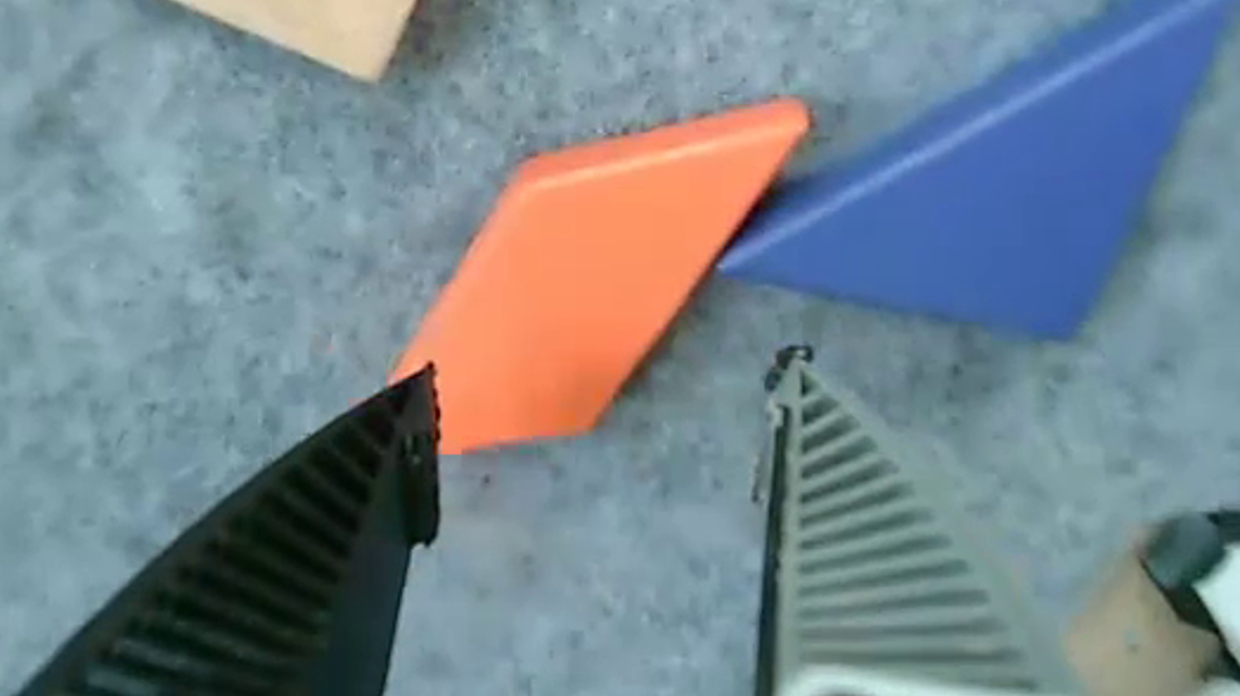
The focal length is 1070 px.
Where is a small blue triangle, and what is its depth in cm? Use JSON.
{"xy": [990, 211], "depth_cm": 12.5}
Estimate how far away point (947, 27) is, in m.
0.125
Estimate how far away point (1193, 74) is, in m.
0.119
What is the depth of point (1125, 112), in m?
0.120
